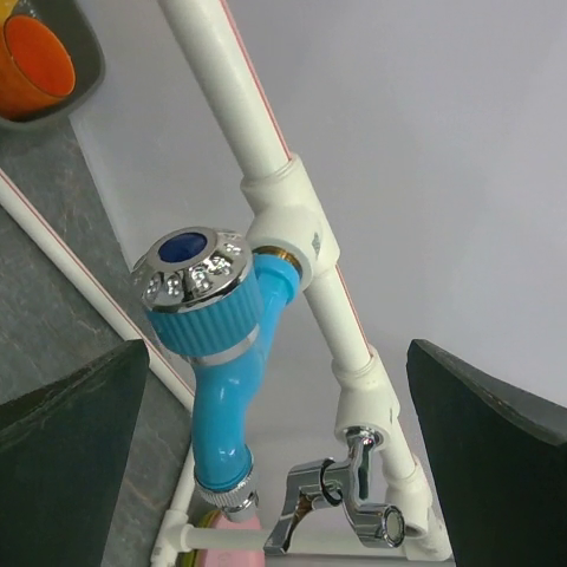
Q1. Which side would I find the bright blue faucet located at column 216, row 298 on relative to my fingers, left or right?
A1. left

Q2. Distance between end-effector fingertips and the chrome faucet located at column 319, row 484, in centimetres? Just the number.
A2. 17.9

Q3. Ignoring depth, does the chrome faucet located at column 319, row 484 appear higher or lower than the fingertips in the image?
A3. lower

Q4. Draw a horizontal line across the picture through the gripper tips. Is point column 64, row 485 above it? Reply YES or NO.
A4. NO

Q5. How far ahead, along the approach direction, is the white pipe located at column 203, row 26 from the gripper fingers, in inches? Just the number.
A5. 4.4

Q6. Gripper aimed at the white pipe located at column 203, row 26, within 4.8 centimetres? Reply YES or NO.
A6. NO

